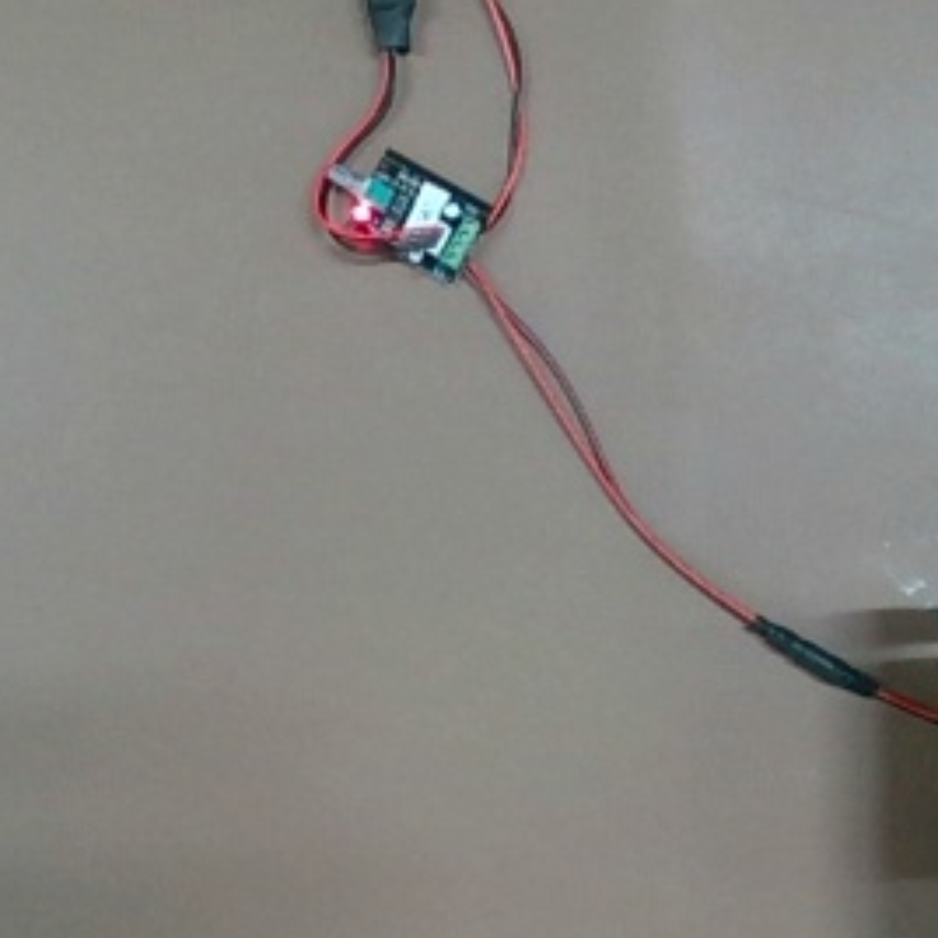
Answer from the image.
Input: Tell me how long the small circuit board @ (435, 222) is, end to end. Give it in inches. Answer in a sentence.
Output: A ruler laid along the small circuit board @ (435, 222) would read about 2.0 in.
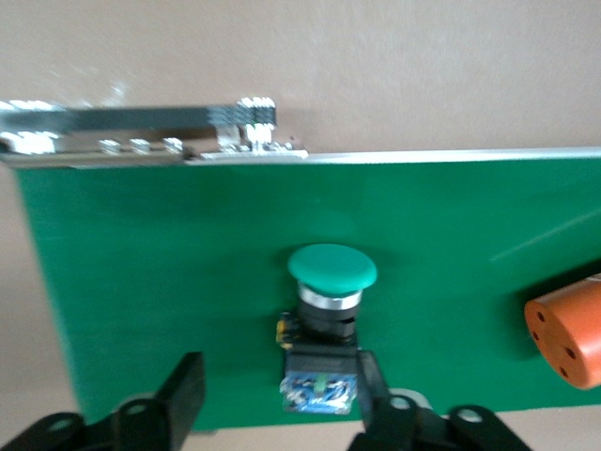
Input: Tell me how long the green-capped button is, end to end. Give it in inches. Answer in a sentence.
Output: A ruler laid along the green-capped button would read about 1.6 in.
